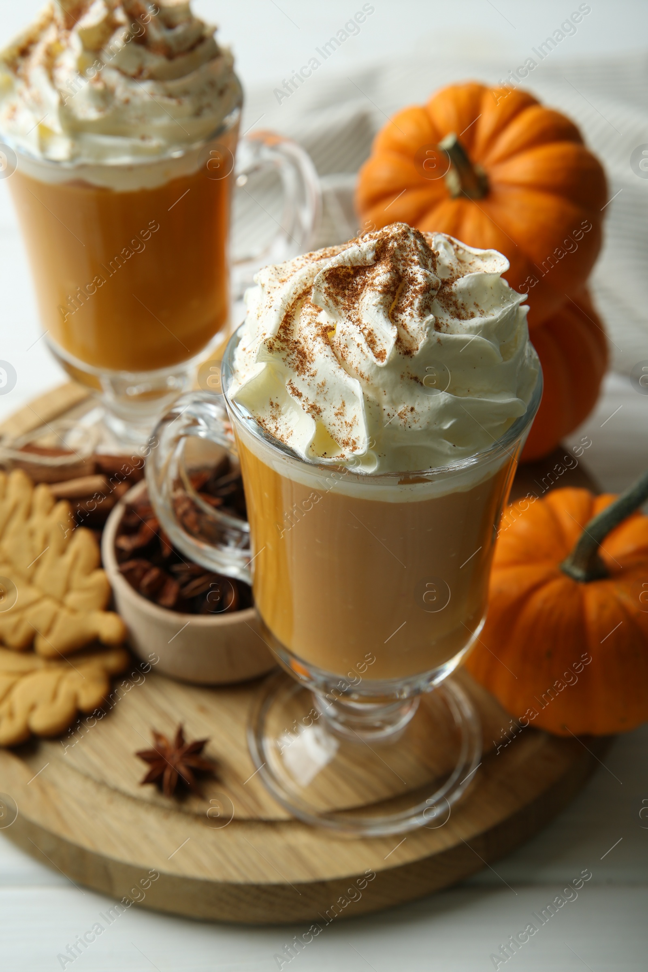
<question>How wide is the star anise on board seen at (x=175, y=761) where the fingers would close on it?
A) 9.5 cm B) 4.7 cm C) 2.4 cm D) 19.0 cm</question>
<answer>C</answer>
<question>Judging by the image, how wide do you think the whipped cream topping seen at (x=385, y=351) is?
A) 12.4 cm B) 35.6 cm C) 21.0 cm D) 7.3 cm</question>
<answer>D</answer>
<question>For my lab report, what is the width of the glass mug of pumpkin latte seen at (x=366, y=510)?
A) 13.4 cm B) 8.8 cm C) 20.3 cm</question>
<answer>B</answer>
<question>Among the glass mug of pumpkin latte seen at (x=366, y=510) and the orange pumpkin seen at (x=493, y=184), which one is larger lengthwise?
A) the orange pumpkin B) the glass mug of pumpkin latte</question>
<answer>B</answer>
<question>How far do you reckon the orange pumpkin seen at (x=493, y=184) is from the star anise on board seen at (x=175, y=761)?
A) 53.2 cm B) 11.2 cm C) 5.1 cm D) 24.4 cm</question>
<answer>D</answer>
